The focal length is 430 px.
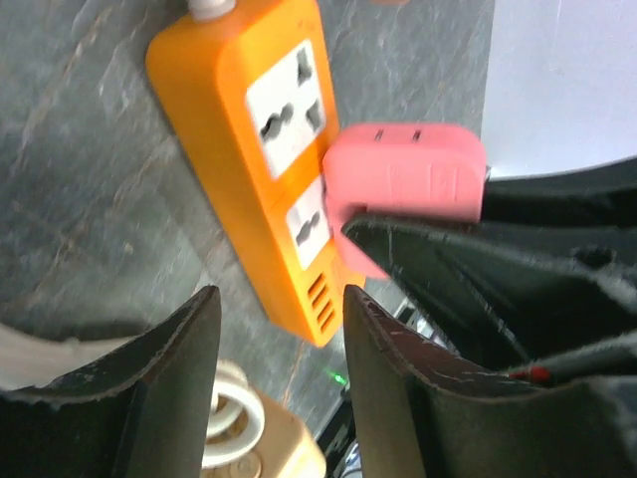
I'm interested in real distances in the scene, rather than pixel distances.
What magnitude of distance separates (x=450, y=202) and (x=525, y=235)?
2.5 centimetres

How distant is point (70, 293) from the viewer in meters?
0.128

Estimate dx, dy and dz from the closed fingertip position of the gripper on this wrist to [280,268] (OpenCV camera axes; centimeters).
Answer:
(-0.2, -0.7, 2.3)

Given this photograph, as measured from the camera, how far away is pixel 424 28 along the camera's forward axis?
0.269 meters

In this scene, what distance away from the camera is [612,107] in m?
0.402

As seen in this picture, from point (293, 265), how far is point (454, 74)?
0.797 ft

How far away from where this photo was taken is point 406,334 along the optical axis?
101 mm

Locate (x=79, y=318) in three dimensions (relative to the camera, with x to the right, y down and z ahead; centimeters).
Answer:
(-7.8, 2.6, 13.4)

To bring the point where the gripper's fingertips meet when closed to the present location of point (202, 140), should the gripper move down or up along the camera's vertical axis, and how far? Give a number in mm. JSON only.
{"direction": "up", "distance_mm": 50}

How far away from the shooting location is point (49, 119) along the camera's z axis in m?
0.107

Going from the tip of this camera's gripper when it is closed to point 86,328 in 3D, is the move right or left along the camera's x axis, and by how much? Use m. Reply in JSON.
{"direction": "left", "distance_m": 0.064}

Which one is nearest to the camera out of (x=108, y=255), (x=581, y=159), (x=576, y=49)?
(x=108, y=255)

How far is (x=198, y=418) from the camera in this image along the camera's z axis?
105 millimetres

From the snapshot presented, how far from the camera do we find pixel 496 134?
474mm

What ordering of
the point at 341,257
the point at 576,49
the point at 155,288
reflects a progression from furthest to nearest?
the point at 576,49
the point at 341,257
the point at 155,288

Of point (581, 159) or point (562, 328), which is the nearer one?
point (562, 328)

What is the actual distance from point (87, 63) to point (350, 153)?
0.086 m

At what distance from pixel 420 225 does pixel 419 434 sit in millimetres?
99

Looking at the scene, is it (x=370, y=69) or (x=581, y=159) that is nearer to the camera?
(x=370, y=69)

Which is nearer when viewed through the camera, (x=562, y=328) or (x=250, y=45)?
(x=250, y=45)

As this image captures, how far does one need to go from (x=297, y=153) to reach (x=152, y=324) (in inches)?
3.34

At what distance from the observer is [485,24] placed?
356 mm

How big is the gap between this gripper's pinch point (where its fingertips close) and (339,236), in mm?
45

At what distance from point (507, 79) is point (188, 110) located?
1.262ft

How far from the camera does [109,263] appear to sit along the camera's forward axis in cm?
13.6

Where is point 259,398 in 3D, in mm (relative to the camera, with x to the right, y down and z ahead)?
(-24, 65, 174)

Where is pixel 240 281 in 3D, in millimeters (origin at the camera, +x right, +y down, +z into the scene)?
(-37, 20, 198)
